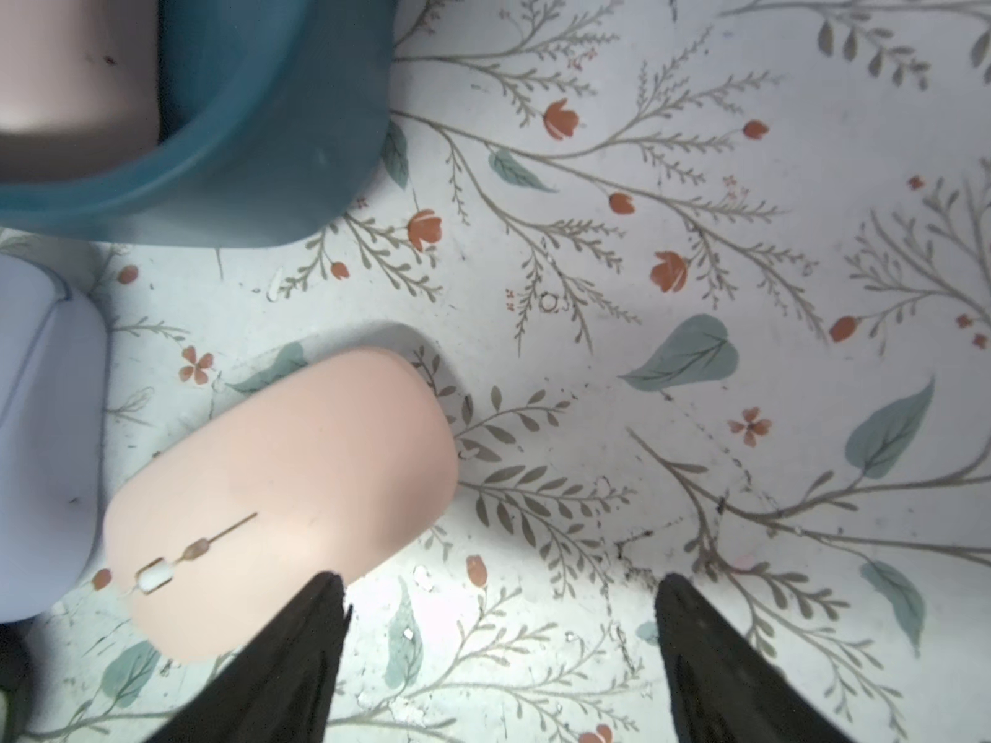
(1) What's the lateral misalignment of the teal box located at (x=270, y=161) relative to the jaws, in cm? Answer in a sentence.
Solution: The side-to-side move that centers the gripper on the teal box located at (x=270, y=161) is 5.0 centimetres to the left.
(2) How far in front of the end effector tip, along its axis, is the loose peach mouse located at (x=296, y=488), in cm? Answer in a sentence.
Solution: The forward offset of the loose peach mouse located at (x=296, y=488) from the gripper's fingertips along the gripper's pointing direction is 2.4 centimetres.
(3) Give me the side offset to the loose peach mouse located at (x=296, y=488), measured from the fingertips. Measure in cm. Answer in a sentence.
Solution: The lateral move that lines the hand up with the loose peach mouse located at (x=296, y=488) is 5.6 centimetres to the left.
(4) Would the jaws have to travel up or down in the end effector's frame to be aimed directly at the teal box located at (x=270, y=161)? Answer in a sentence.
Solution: To aim directly at the teal box located at (x=270, y=161), the end effector must shift, in its own frame, up.
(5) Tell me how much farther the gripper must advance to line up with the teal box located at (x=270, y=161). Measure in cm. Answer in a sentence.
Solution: Depth-wise, along the approach, the teal box located at (x=270, y=161) lies in front of the fingers by 3.4 centimetres.
